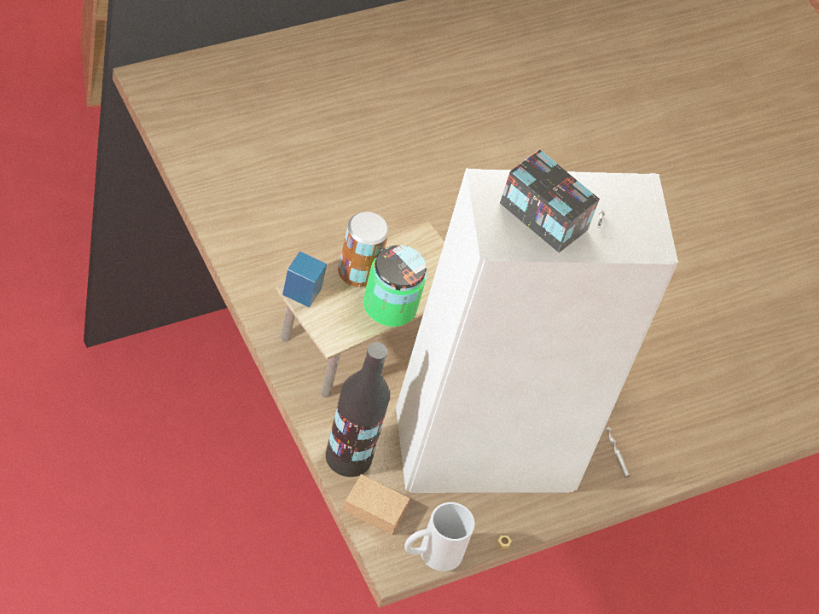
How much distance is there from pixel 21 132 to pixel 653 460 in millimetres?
1951

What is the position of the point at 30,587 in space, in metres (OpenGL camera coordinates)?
(-0.743, -0.551, -4.113)

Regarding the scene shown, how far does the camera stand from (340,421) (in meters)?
3.246

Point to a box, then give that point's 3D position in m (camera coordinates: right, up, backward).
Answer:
(548, 200), at (0.189, 0.144, -2.846)

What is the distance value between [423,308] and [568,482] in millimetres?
364

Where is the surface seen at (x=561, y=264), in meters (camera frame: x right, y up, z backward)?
(0.209, 0.058, -2.885)

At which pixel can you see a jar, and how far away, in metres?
(395, 286), 3.267 metres

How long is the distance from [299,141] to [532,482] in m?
0.794

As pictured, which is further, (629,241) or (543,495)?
(543,495)

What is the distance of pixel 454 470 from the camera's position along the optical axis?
10.844ft

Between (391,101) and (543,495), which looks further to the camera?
(391,101)

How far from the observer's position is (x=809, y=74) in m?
4.057

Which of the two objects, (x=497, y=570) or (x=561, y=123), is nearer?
(x=561, y=123)

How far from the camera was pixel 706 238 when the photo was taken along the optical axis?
376.8cm

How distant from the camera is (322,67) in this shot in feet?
12.650

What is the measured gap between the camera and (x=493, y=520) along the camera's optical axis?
3344mm

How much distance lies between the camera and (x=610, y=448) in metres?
3.463

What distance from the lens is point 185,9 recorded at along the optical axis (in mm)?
3730

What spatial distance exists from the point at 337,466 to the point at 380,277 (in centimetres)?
31.1
